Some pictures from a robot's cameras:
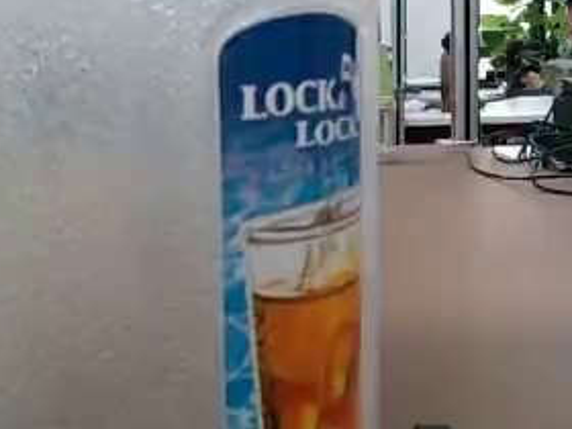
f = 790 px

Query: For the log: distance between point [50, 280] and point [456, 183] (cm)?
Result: ~93cm
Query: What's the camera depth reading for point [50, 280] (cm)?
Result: ~12cm
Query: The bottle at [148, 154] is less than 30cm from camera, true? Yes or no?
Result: yes
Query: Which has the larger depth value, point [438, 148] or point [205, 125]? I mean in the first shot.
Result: point [438, 148]
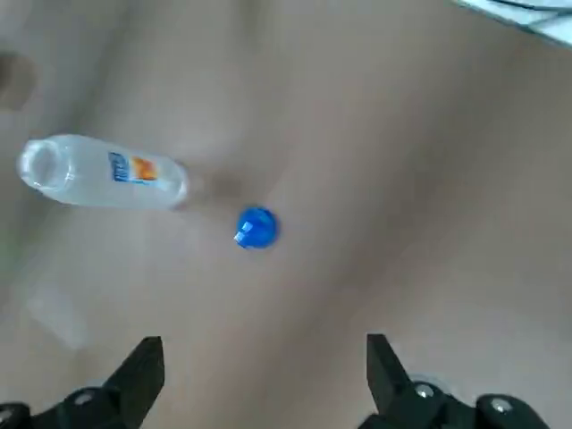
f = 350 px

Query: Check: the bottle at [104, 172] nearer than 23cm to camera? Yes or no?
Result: no
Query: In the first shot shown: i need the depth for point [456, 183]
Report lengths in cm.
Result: ~102cm
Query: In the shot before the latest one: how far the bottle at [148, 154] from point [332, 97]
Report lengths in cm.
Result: ~3cm
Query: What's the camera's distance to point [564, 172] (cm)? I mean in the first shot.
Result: ~107cm
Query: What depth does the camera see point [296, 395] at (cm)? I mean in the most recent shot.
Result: ~55cm
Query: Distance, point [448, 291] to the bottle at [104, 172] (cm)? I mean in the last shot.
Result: ~49cm
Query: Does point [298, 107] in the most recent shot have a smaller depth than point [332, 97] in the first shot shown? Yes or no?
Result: no
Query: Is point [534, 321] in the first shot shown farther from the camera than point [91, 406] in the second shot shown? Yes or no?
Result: yes
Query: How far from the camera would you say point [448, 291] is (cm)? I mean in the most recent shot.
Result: ~49cm
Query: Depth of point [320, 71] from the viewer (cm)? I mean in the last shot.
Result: ~55cm
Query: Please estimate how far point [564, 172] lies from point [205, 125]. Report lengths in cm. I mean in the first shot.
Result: ~102cm
